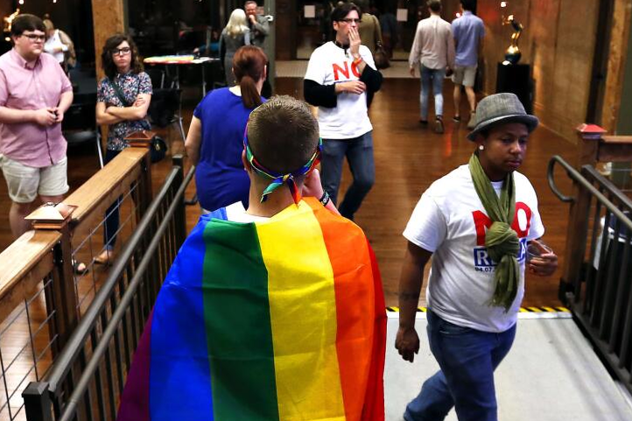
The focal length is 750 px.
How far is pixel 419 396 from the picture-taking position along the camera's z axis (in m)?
2.91

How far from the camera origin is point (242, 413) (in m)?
1.64

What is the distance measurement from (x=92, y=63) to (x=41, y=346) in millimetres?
12592

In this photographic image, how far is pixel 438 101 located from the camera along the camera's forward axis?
31.7 ft

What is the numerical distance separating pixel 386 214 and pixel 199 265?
175 inches

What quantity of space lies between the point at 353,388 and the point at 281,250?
37 centimetres

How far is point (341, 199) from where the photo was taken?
6.46 m

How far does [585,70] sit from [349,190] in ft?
17.0

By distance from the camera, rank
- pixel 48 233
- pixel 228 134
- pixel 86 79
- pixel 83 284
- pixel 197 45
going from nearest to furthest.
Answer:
pixel 48 233, pixel 228 134, pixel 83 284, pixel 86 79, pixel 197 45

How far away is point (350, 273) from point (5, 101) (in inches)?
126

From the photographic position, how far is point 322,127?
15.0ft

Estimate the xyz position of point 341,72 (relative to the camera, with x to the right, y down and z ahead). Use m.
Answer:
(0.15, -0.82, 4.55)

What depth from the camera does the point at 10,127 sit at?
4.29 metres

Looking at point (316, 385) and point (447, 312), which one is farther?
point (447, 312)

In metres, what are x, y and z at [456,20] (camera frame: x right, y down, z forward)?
(1.90, -2.55, 10.30)

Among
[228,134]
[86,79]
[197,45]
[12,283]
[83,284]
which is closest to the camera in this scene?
[12,283]

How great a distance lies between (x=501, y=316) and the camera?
7.68 feet

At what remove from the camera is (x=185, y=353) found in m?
1.64

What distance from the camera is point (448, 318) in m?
2.34

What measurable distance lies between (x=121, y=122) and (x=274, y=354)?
3406mm

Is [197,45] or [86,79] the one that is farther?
[197,45]

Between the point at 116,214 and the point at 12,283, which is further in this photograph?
the point at 116,214

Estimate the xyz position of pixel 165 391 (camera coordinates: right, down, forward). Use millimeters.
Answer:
(-334, 401, 1644)
